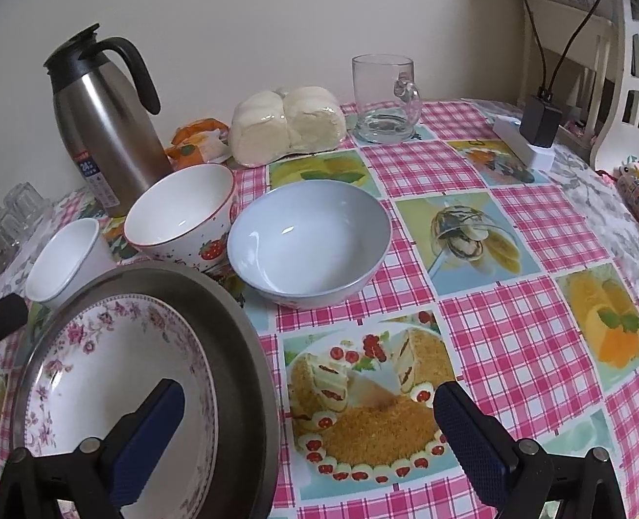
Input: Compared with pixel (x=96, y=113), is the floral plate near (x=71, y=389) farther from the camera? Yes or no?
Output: No
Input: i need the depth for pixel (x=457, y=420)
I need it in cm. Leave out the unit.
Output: 8.0
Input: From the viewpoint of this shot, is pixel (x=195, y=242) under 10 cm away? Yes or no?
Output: No
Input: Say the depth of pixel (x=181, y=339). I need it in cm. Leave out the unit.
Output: 16.4
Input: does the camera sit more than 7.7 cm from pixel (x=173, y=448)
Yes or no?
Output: Yes
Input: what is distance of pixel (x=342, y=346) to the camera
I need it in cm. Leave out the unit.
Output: 20.4
